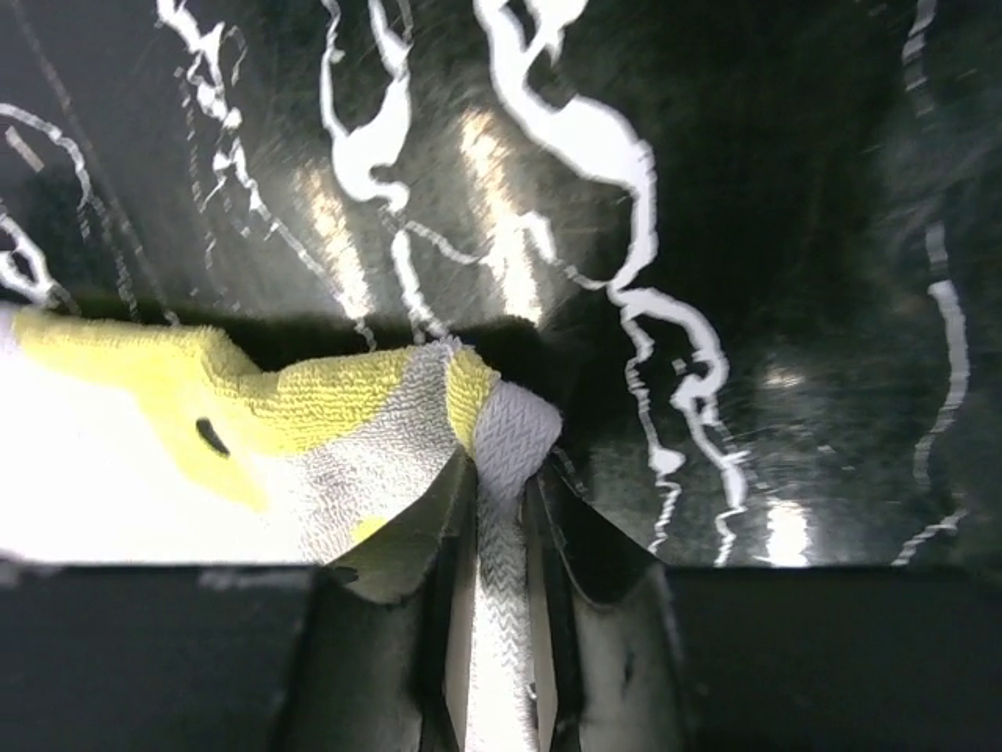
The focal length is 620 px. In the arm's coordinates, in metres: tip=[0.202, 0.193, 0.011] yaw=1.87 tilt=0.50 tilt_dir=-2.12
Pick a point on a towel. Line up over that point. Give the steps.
Towel: pixel (154, 447)
Where the gripper would land: (500, 462)
Offset right in the image ≈ -0.107 m
Offset up in the image ≈ -0.015 m (as if seen from straight overhead; perspective puts the point's pixel above the landing spot)
Image right, in the arm's axes = (cos(yaw), sin(yaw)) = (cos(1.87), sin(1.87)) = (-0.295, 0.956)
Image up, in the arm's axes = (-sin(yaw), cos(yaw)) = (-0.956, -0.295)
Move = offset right × image right + offset up × image up = -0.107 × (-0.295, 0.956) + (-0.015) × (-0.956, -0.295) = (0.046, -0.098) m
New position = tip + move = (0.202, 0.193) + (0.046, -0.098) = (0.248, 0.095) m
Distance to move = √(0.046² + (-0.098)²) = 0.108 m
Lined up before moving (within 0.02 m)? 0.108 ≥ 0.02, so no
